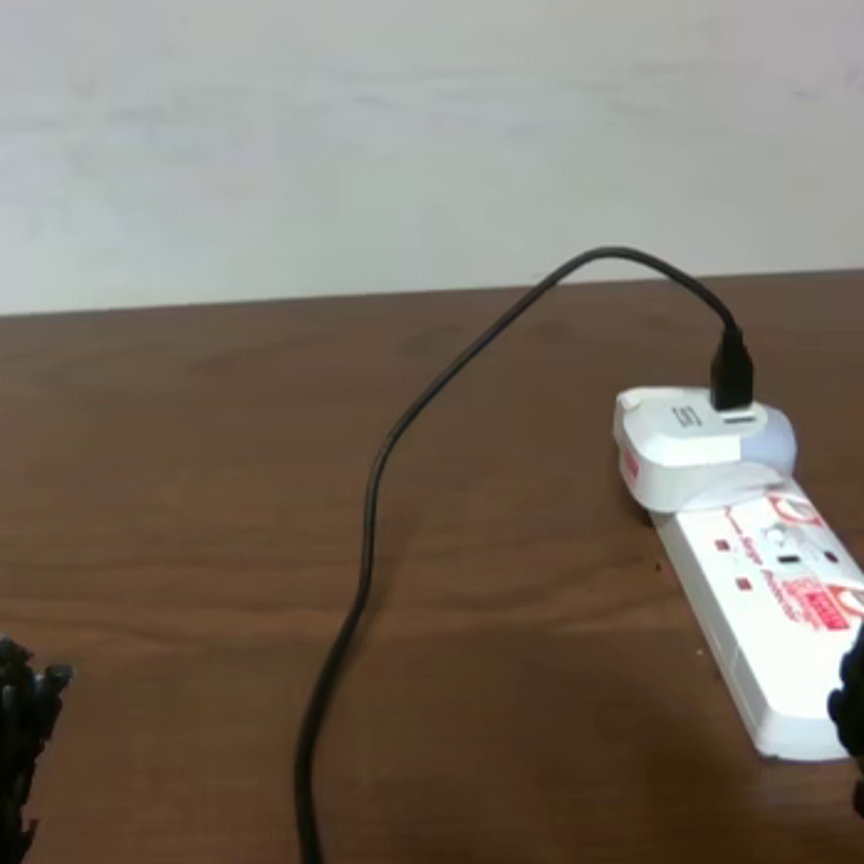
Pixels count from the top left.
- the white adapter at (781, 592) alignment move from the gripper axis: Right: 131 mm, down: 110 mm.
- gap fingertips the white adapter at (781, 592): 240 mm.
